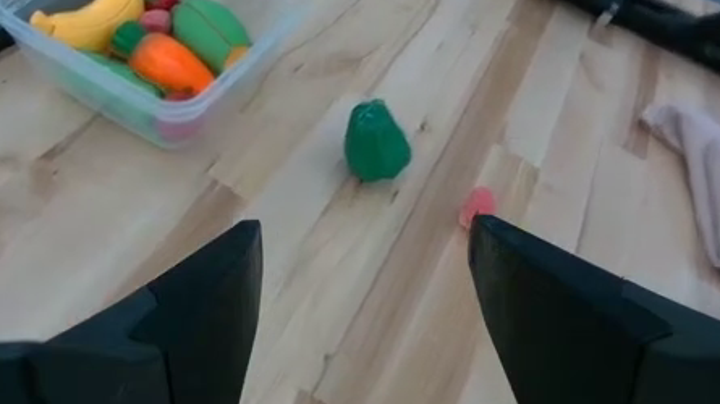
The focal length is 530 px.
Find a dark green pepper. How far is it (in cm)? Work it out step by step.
Position in the image: (377, 144)
Endpoints: (354, 107), (391, 180)
Span in the image = √((391 − 354)² + (180 − 107)²) = 82 px
Actual span ≈ 5.8 cm
Distance from the camera = focal length × actual span / span in the image = 530 × 5.8 / 82 = 37.5 cm
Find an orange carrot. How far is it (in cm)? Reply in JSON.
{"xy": [169, 62], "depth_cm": 37.8}
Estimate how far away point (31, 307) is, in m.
0.289
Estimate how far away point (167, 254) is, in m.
0.326
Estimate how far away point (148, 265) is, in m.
0.319
